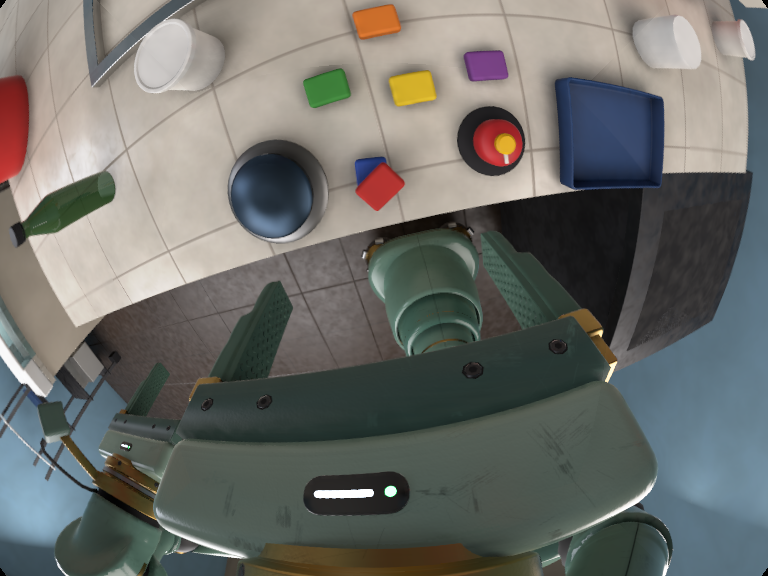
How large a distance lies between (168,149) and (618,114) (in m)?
0.692

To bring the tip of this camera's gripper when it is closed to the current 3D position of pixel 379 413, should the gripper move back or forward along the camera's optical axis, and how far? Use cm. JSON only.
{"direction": "back", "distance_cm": 9.8}

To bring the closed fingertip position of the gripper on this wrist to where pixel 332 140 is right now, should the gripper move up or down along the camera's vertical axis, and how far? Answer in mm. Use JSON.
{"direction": "up", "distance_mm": 180}

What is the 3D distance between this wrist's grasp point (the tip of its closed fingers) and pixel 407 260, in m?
0.889

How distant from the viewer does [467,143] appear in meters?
0.320

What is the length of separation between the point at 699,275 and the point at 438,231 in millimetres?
957

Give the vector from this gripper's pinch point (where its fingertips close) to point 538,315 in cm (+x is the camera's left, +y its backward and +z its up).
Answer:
(-5.3, 6.8, -1.8)

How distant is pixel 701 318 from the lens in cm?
53.0

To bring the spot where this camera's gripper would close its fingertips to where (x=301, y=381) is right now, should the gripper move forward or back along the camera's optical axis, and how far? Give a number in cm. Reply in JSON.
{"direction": "back", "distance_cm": 8.5}

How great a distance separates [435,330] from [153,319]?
6.535ft

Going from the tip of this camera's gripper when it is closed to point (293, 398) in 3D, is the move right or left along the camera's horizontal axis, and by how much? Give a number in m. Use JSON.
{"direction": "left", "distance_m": 0.020}

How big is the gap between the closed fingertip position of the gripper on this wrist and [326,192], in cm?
24.9

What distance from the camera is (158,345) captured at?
174.2 cm

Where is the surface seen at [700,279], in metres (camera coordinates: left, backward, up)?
(-0.891, -0.447, 0.024)

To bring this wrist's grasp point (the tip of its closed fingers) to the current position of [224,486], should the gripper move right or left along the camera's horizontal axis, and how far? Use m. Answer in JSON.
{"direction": "left", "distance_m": 0.032}

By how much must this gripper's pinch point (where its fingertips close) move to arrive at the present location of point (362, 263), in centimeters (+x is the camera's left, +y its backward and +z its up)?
(10.4, -125.6, 11.2)

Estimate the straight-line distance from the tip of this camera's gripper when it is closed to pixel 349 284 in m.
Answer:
1.332

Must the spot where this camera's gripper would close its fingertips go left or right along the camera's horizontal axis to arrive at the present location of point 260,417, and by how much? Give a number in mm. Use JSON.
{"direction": "left", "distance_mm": 28}

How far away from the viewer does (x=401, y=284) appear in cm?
95.9

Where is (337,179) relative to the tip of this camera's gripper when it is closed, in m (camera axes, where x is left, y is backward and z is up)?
(0.060, -0.204, 0.135)
